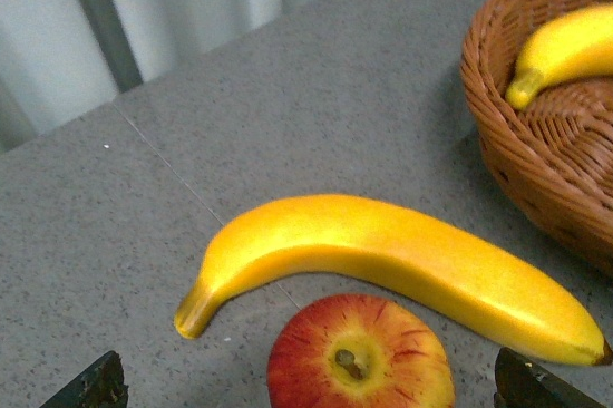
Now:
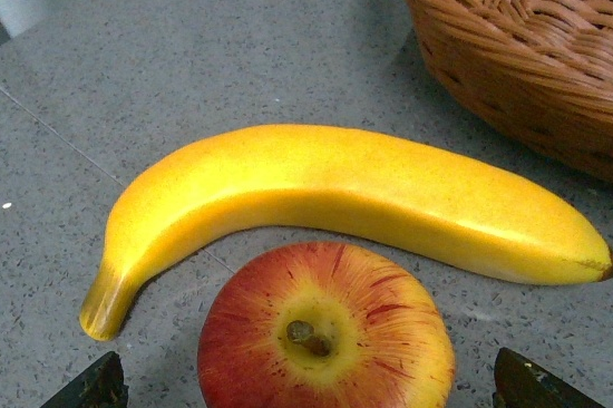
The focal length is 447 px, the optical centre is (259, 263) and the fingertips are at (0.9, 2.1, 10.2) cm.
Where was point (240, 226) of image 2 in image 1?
[307, 269]
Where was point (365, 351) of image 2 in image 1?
[388, 379]
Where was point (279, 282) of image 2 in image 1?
[335, 320]
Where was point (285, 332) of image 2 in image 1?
[334, 356]
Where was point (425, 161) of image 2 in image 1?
[462, 245]
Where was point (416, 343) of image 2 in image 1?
[425, 381]
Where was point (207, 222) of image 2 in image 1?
[284, 262]
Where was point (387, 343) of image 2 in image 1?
[405, 377]
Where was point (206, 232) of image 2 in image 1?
[281, 269]
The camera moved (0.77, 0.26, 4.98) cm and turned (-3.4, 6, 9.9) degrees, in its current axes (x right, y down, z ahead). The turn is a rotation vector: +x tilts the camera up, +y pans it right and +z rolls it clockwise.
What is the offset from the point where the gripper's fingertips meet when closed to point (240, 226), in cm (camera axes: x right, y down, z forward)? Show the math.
Match in image 1: (307, 269)
Lens distortion: small
Corrected for the turn = (307, 269) rotated by (3.4, -6, -9.9) degrees = (258, 238)
Disparity in x = 258 − 240 = 18 px
Pixels from centre = 258 − 259 = -1 px
Depth = (focal length × move right − pixels from centre × move ahead) ÷ disparity = (447 × 0.77 − (-1) × 4.98) ÷ 18 = (344.19 − (-4.98)) ÷ 18 = 349.17 ÷ 18 = 19.4 cm
Right of the camera = (x − centre x) × depth ÷ focal length = (240 − 259) × 19.4 ÷ 447 = -0.8 cm
Down from the camera = (y − centre y) × depth ÷ focal length = (226 − 263) × 19.4 ÷ 447 = -1.6 cm
From the fingertips = (right, down, depth) − fingertips = (-0.8, -1.6, 19.4) − (0.9, 2.1, 10.2) = (-1.7, -3.7, 9.2) cm
Between the fingers? no
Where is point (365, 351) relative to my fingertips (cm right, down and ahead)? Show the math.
Match in image 1: (388, 379)
Lens distortion: small
Corrected for the turn = (388, 379) rotated by (3.4, -6, -9.9) degrees = (353, 330)
Disparity in y = 330 − 351 = -21 px
Pixels from centre = 330 − 263 = 67 px
Depth = (focal length × move down − pixels from centre × move ahead) ÷ disparity = (447 × 0.26 − 67 × 4.98) ÷ (-21) = (116.22 − 333.66) ÷ (-21) = -217.44 ÷ (-21) = 10.4 cm
Right of the camera = (x − centre x) × depth ÷ focal length = (365 − 259) × 10.4 ÷ 447 = 2.5 cm
Down from the camera = (y − centre y) × depth ÷ focal length = (351 − 263) × 10.4 ÷ 447 = 2.0 cm
From the fingertips = (right, down, depth) − fingertips = (2.5, 2.0, 10.4) − (0.9, 2.1, 10.2) = (1.6, -0.1, 0.2) cm
Between the fingers? yes
